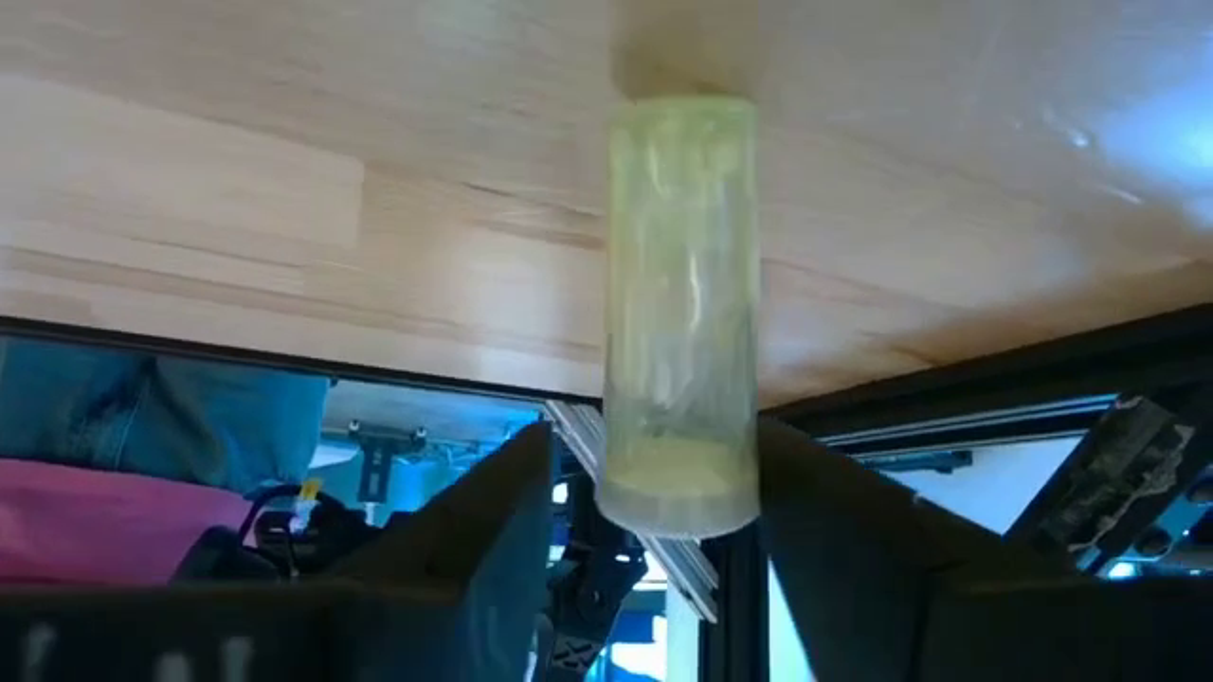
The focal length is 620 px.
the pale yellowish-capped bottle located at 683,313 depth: 9.3 centimeters.
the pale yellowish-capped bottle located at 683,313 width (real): 2.4 centimeters.
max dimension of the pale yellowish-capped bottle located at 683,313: 6.6 centimeters.
